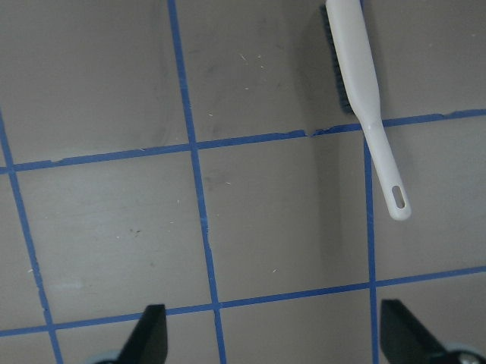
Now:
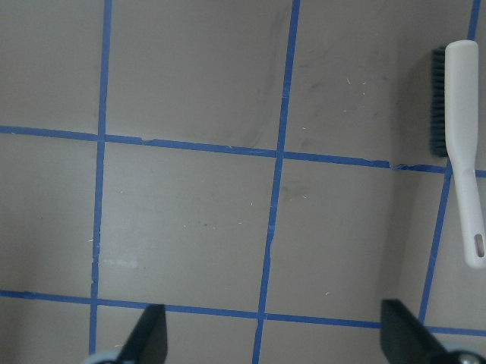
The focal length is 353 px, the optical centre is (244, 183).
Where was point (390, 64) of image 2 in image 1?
[281, 30]
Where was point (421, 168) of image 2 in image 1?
[338, 129]
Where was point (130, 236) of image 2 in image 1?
[68, 258]
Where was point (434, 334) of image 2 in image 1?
[388, 286]
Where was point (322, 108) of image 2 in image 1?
[223, 91]
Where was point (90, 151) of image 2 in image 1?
[4, 184]
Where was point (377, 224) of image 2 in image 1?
[307, 193]
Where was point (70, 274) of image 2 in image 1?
[20, 307]
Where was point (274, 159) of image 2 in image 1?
[189, 152]
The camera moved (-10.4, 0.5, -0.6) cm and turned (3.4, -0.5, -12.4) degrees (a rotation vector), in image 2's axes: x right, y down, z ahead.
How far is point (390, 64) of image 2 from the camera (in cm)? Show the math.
Same point in image 1: (281, 30)
Lens distortion: small
Corrected for the turn = (281, 30) rotated by (-3.4, 0.5, 12.4) degrees = (312, 65)
Shift in x = 312 - 390 = -78 px
Pixels from centre = 312 - 244 = 68 px
Depth = (focal length · move right - pixels from centre · move ahead) / shift = (353 · (-10.4) - 68 · (-0.6)) / (-78) = (-3671.2 - (-40.8)) / (-78) = -3630.4 / (-78) = 46.5 cm
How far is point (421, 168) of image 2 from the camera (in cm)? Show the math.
Same point in image 1: (338, 129)
Lens distortion: small
Corrected for the turn = (338, 129) rotated by (-3.4, 0.5, 12.4) degrees = (348, 172)
Shift in x = 348 - 421 = -73 px
Pixels from centre = 348 - 244 = 104 px
Depth = (focal length · move right - pixels from centre · move ahead) / shift = (353 · (-10.4) - 104 · (-0.6)) / (-73) = (-3671.2 - (-62.4)) / (-73) = -3608.8 / (-73) = 49.4 cm
